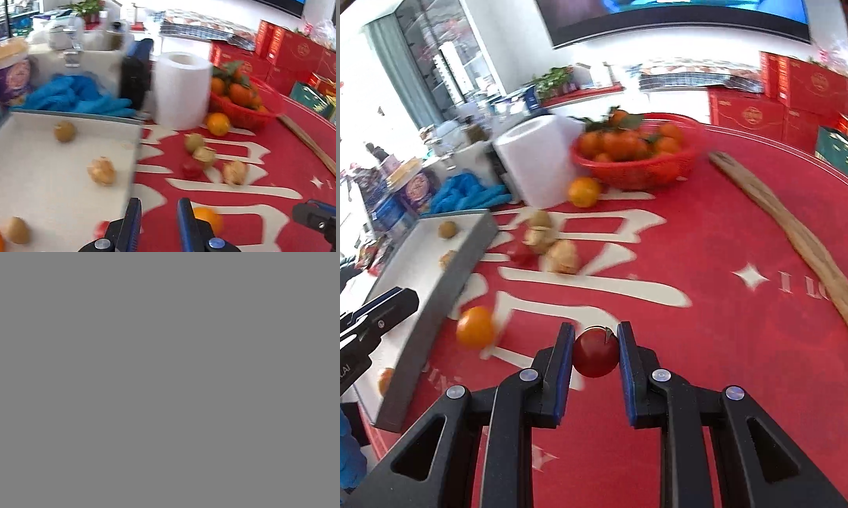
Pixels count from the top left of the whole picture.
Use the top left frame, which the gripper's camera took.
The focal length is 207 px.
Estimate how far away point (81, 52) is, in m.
0.260
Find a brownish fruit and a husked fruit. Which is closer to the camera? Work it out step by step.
Brownish fruit: at (64, 131), depth ≈ 25.0 cm
Husked fruit: at (102, 171), depth ≈ 20.6 cm
Depths: 20.6 < 25.0
Answer: husked fruit
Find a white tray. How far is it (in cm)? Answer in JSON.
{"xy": [29, 178], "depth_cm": 21.2}
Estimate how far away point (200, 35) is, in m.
1.353
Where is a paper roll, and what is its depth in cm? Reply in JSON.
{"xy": [183, 91], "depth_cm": 26.2}
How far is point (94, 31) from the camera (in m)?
0.258
